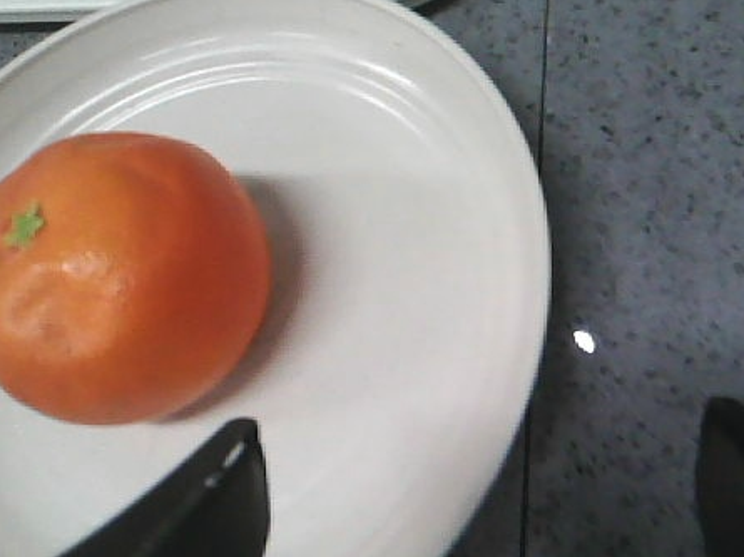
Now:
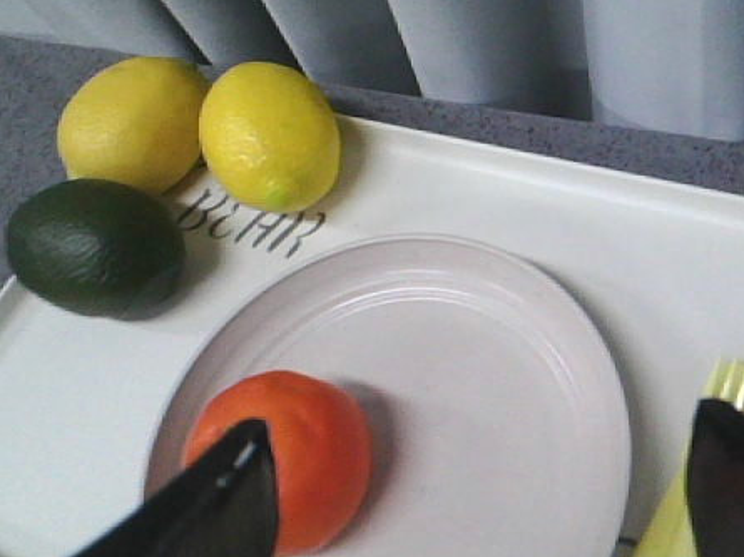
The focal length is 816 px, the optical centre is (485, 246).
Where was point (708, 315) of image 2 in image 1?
out of view
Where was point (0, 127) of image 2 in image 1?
out of view
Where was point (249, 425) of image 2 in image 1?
on the gripper
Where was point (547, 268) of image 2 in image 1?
out of view
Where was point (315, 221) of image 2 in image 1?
out of view
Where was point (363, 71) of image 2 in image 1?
out of view
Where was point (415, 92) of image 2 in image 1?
out of view
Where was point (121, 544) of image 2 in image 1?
on the gripper
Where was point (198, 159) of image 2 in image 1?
out of view
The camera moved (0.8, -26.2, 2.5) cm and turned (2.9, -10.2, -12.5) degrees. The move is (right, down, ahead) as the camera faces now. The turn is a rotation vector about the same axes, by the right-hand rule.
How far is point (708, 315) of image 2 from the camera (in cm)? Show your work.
In image 1: out of view, so can't triangulate
Estimated depth ~ 33.7 cm
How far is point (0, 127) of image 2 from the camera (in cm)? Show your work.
In image 1: out of view, so can't triangulate
Estimated depth ~ 54.1 cm
